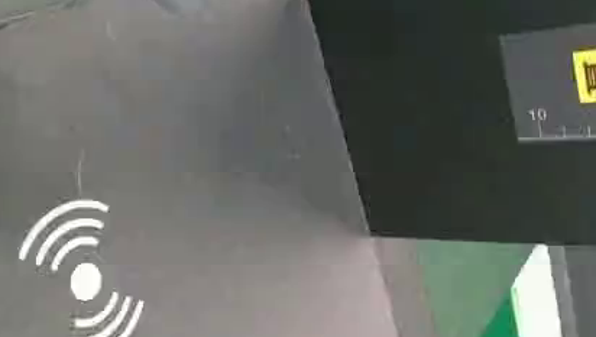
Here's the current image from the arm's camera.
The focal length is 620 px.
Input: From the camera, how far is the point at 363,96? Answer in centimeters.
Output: Its depth is about 31.2 cm.
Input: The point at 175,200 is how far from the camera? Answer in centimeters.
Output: It's about 23.7 cm away.
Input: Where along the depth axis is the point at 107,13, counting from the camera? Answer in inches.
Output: 8.4 in or so.
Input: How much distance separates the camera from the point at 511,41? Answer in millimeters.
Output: Its depth is about 258 mm.
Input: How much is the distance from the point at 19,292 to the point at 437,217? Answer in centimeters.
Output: My estimate is 20.0 cm.
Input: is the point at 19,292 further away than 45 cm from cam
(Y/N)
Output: N
